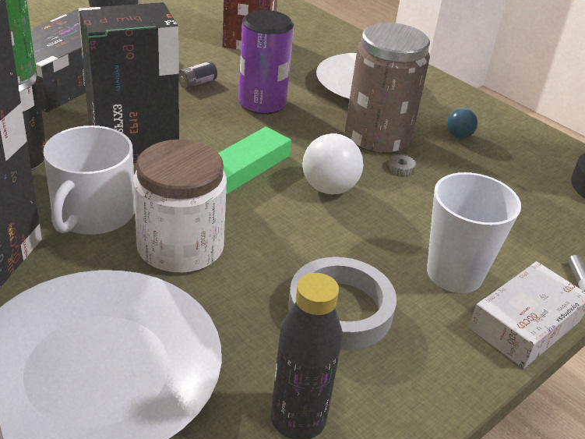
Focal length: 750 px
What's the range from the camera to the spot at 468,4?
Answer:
The camera is 86.0in from the spot at 468,4.
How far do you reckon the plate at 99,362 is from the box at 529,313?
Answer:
It's about 15.5in.
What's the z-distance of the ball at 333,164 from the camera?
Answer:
Maybe 32.9in.
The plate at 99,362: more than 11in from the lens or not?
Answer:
yes
